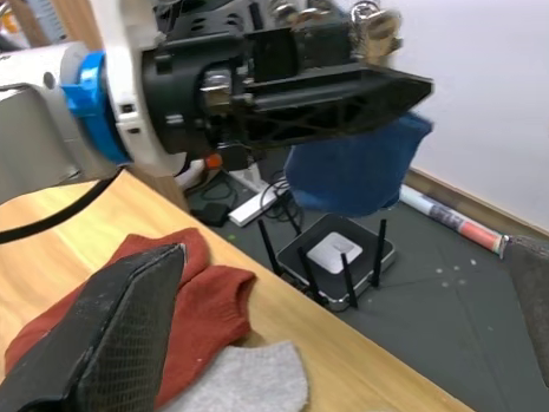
How far is the surface at column 328, row 331 from me, looking through this camera? Report lengths in cm. Reply in plain English.
The photo places the surface at column 328, row 331 at a depth of 34.9 centimetres.
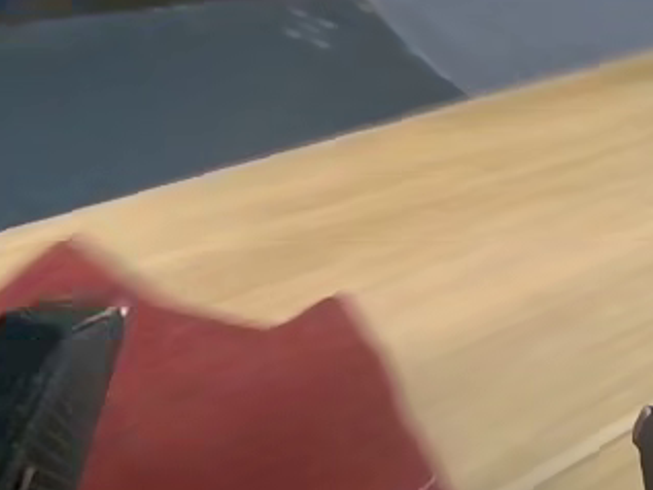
How far is the surface at column 464, row 206 from me, looking through this camera? Report lengths in cm. Reply in plain English.
The photo places the surface at column 464, row 206 at a depth of 23.7 centimetres.
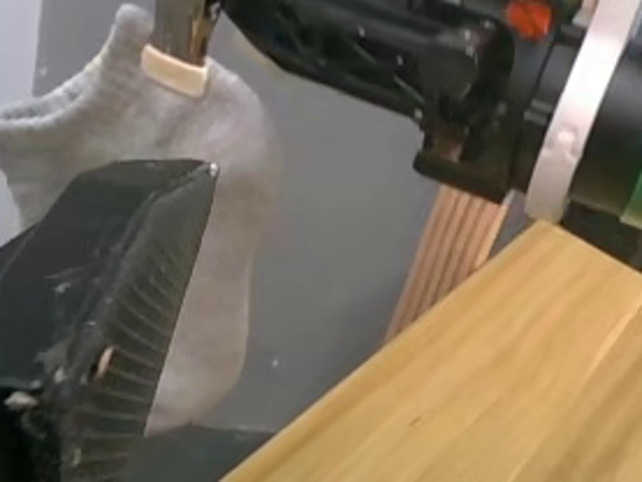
How far is the surface at column 515, row 22 from me, looking through this camera? Report lengths in cm. Reply in plain English.
The photo places the surface at column 515, row 22 at a depth of 22.8 centimetres.
